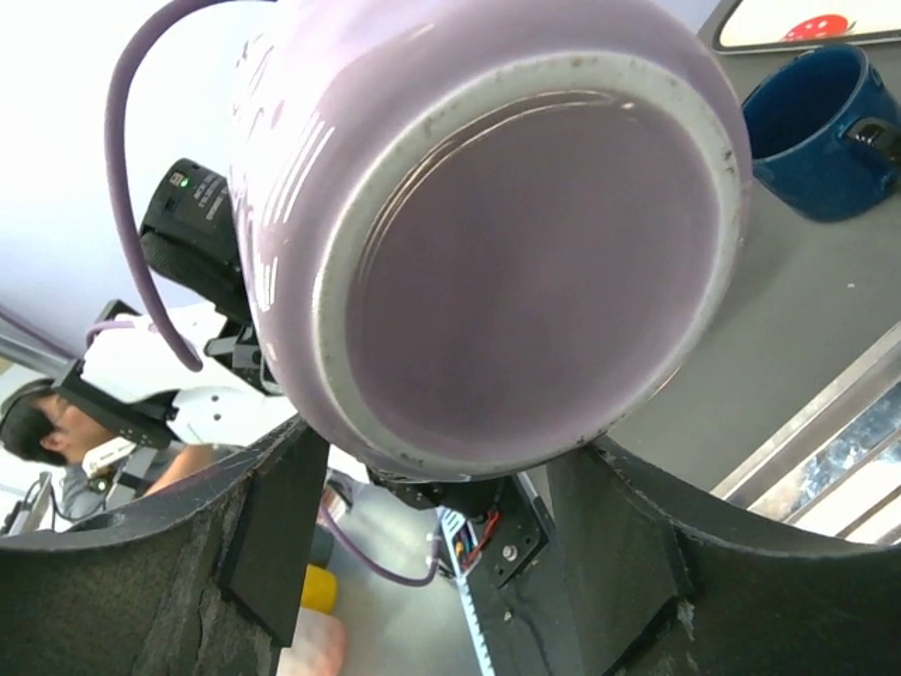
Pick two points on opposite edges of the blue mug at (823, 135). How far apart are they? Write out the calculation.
Real size: about 11.5 cm
Endpoints: (781, 69), (870, 208)
Size in pixels = sqrt((870 - 781)^2 + (208 - 69)^2) = 165 px
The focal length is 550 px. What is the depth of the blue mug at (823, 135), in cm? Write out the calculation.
Depth = focal length * real size / size in pixels = 550 * 11.5 / 165 = 38.3 cm
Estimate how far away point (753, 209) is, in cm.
46.3
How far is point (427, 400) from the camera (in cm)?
9.6
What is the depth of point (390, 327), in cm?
8.5
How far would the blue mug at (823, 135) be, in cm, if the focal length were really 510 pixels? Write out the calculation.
Depth = focal length * real size / size in pixels = 510 * 11.5 / 165 = 35.5 cm
